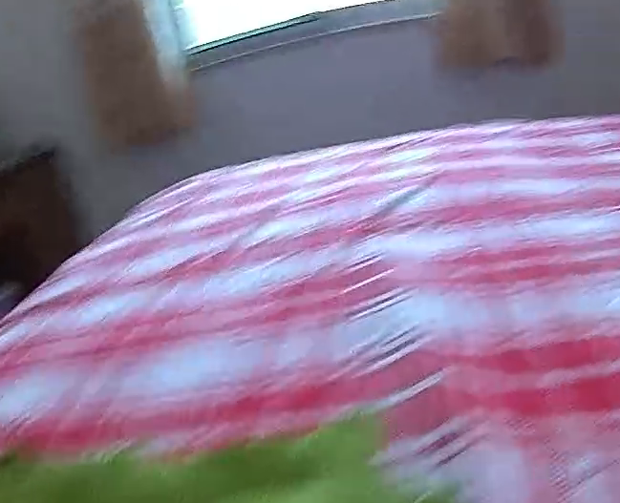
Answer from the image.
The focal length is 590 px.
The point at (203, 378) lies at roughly 40.1cm from the camera.
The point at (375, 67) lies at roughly 206.5cm from the camera.
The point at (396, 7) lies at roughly 202.5cm from the camera.
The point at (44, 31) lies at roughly 220.2cm from the camera.
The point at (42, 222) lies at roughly 218.6cm from the camera.
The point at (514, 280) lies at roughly 43.3cm from the camera.
